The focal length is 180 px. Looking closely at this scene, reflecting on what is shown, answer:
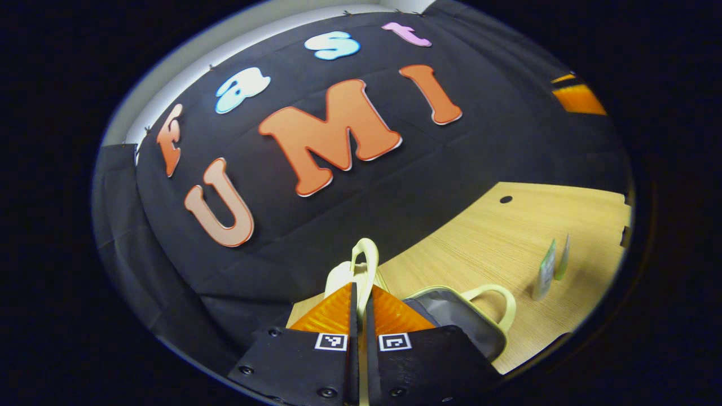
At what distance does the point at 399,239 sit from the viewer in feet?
2.08

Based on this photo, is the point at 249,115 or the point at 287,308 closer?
the point at 249,115

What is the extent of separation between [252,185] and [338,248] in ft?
1.26

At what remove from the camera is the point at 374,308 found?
0.327 feet

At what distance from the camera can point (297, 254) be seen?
0.59 metres

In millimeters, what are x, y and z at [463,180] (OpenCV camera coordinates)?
(403, -111, 613)

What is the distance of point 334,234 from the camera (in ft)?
1.95

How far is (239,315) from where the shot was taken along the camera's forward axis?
526 millimetres

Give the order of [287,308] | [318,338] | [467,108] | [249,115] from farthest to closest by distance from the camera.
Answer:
1. [287,308]
2. [467,108]
3. [249,115]
4. [318,338]

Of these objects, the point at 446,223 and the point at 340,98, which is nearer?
the point at 340,98

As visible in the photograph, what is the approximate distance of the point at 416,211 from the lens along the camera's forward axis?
616mm

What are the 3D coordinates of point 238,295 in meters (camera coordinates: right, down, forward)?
(-0.552, 0.466, 0.566)

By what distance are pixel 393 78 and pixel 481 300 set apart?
2.603ft

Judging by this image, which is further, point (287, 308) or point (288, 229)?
point (287, 308)

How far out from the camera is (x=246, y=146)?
1.555ft

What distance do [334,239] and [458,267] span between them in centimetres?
41.0

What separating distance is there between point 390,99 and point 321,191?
1.388 ft

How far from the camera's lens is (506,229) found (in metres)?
0.40

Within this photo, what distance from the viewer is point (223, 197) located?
0.49 m

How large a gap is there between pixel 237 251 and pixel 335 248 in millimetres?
390

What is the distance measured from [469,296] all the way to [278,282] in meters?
0.67

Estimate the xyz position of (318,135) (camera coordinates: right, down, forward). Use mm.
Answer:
(-129, -241, 500)

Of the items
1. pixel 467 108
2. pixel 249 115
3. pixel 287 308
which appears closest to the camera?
pixel 249 115
